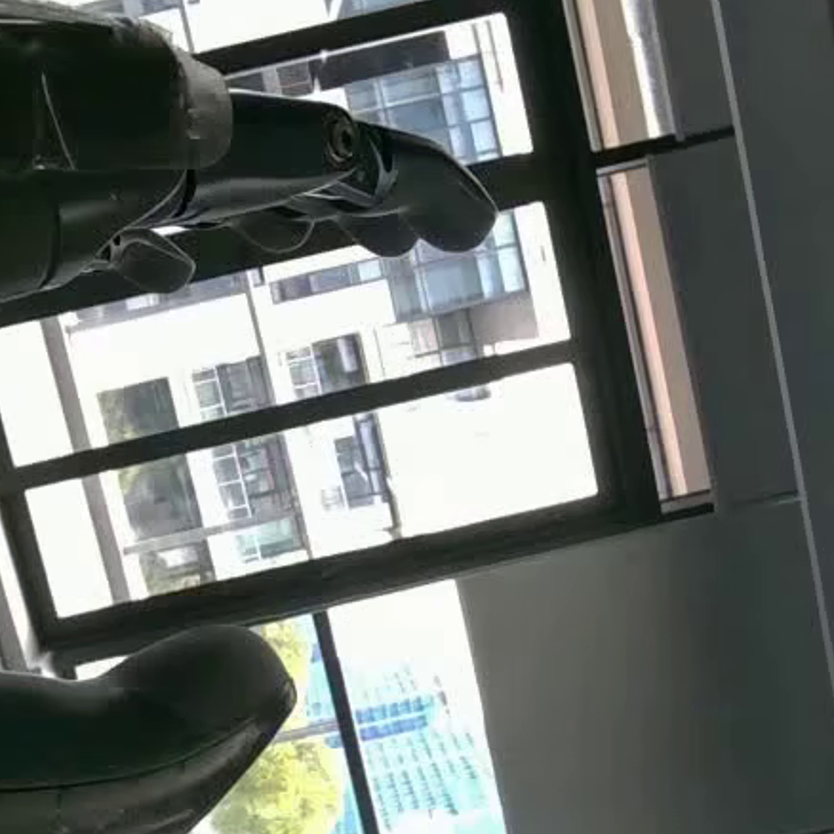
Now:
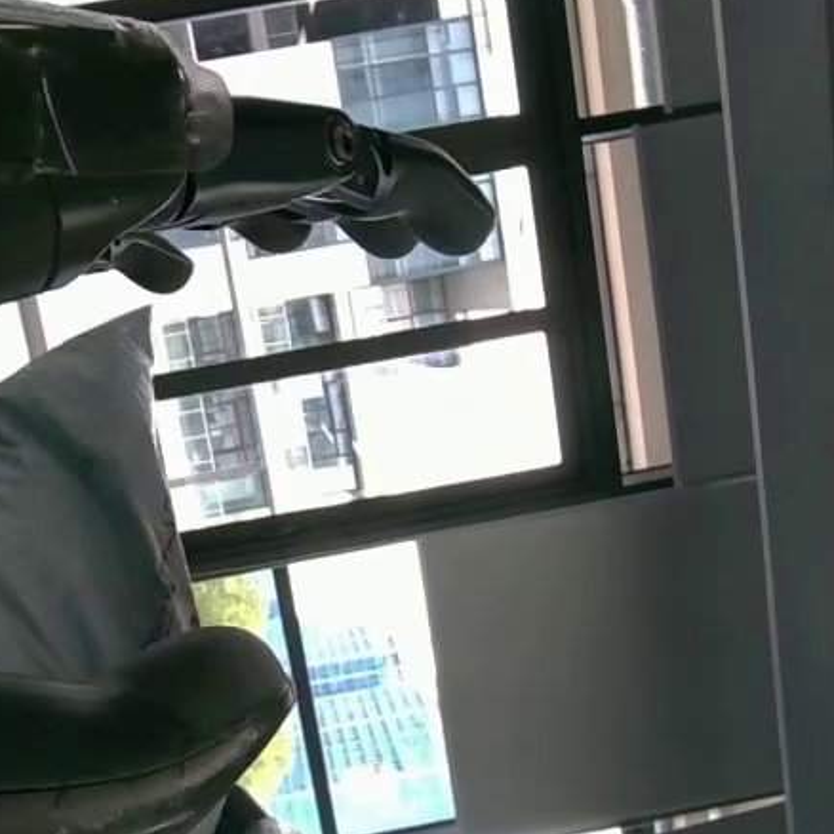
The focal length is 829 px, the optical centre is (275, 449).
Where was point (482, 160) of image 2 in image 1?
[499, 198]
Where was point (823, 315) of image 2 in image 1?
out of view
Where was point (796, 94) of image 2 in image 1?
[810, 113]
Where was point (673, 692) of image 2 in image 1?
[729, 721]
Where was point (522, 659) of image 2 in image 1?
[571, 694]
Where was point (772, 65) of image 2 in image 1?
[783, 87]
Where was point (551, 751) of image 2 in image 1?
[607, 787]
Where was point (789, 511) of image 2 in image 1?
out of view
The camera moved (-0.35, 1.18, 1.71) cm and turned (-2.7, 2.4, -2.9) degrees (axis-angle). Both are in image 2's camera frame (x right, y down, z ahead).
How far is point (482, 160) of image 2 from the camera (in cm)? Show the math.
Same point in image 1: (499, 198)
Lens distortion: small
Without the rotation = (499, 198) rotated by (2.7, -2.4, 2.9) degrees = (479, 169)
Parallax in y = 169 − 160 = 9 px, too small to triangulate
Estimated depth ≈ 181.6 cm
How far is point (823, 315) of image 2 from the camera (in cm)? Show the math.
Same point in image 1: out of view, so can't triangulate
Estimated depth ≈ 166.5 cm
